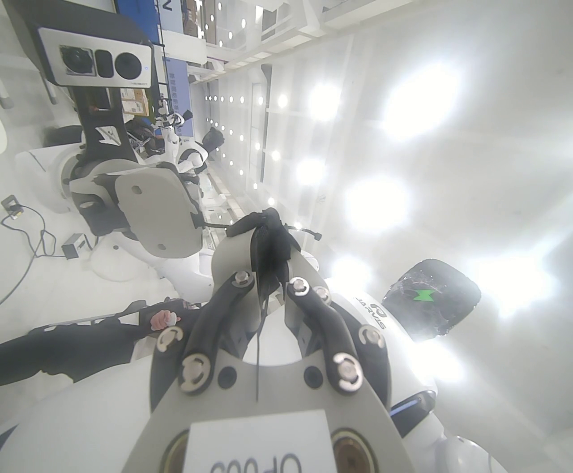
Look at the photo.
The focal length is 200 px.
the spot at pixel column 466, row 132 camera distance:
9.2 feet
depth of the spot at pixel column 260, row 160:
21.2 feet
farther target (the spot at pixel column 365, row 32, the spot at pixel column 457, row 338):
the spot at pixel column 365, row 32
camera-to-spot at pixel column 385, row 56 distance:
11.5 feet
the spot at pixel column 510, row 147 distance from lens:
8.2 feet
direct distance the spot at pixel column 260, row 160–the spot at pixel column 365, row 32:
12.3 feet
